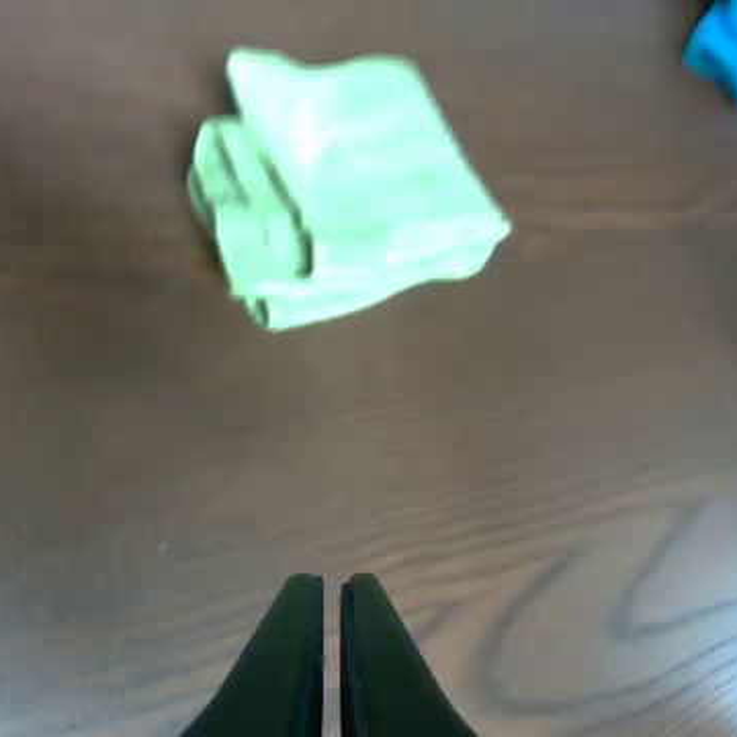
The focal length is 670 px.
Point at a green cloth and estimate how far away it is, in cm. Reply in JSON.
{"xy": [347, 207], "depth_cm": 30.6}
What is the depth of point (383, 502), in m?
0.326
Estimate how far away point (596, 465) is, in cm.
38.6
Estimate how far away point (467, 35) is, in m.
0.448
